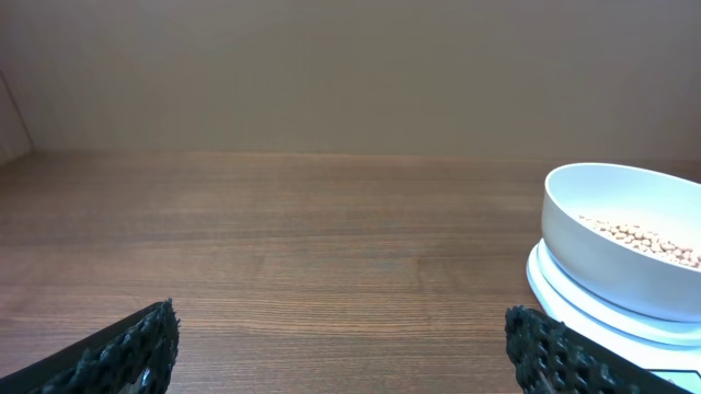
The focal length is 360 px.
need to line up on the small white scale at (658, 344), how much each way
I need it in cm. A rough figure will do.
right 23 cm; down 14 cm

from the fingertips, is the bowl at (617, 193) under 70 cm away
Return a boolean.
true

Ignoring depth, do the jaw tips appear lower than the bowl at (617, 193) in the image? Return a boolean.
true

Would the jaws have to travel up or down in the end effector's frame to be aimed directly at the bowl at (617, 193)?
down

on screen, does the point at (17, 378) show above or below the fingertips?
below

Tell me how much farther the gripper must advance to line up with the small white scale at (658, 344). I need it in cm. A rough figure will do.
12 cm

